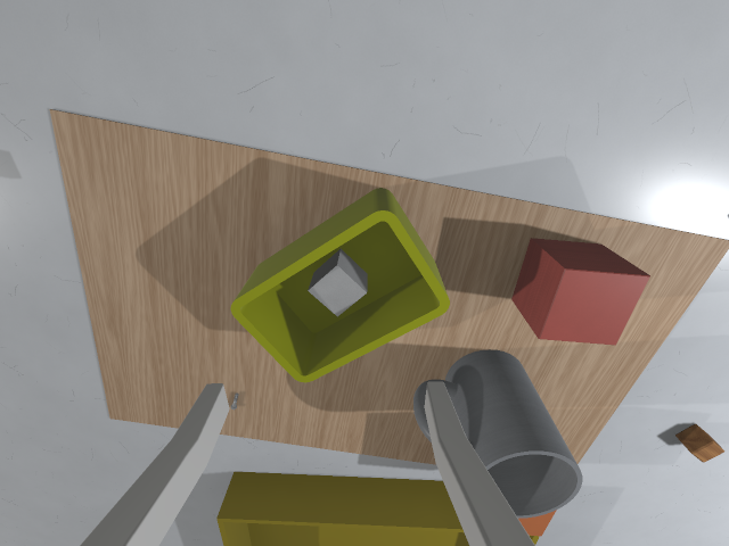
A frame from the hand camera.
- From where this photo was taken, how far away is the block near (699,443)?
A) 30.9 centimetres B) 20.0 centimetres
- A)
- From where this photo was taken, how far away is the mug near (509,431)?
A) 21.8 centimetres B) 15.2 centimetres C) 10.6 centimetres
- A)
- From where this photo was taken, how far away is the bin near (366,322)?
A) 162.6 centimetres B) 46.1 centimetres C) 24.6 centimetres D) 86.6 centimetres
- C)
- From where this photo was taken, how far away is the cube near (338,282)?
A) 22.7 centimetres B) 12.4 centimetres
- A)
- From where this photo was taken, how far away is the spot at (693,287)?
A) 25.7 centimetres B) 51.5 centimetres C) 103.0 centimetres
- A)
